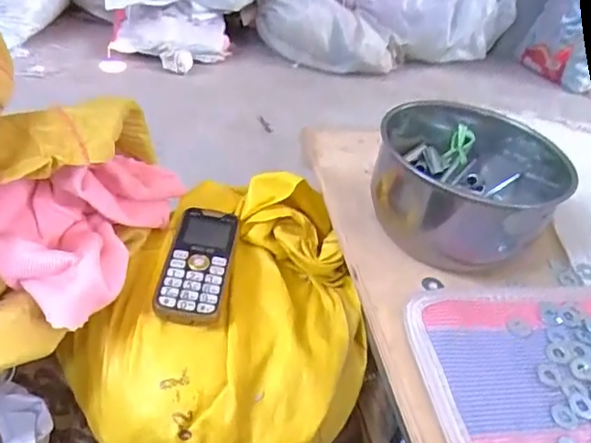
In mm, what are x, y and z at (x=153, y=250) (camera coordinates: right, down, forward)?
(-135, 27, 500)

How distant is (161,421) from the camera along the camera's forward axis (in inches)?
16.23

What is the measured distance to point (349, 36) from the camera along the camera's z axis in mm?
2449

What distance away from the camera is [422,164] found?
1.736ft

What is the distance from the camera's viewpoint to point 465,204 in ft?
1.48

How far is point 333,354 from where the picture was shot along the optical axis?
1.552 feet

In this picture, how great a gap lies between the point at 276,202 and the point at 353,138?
139 millimetres

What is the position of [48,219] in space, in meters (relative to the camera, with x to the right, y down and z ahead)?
(-0.216, -0.002, 0.460)

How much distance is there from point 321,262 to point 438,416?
0.678 feet

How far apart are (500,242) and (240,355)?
240 millimetres

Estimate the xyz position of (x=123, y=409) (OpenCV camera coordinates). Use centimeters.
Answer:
(-14.0, 15.3, 42.6)

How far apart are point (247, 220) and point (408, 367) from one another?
0.23 metres

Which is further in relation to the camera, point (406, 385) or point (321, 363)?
point (321, 363)

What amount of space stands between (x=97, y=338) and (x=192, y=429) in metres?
0.12

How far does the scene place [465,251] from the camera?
459 mm

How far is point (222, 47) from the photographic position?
2.04 metres

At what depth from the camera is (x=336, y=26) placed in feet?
7.96

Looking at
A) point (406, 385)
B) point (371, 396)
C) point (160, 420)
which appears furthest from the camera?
point (371, 396)

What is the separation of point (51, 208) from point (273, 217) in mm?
206

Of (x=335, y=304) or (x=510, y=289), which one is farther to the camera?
(x=335, y=304)

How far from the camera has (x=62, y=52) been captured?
5.171 feet

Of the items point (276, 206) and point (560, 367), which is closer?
point (560, 367)

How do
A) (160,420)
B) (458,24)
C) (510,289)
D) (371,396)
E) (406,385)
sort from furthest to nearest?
1. (458,24)
2. (371,396)
3. (510,289)
4. (160,420)
5. (406,385)
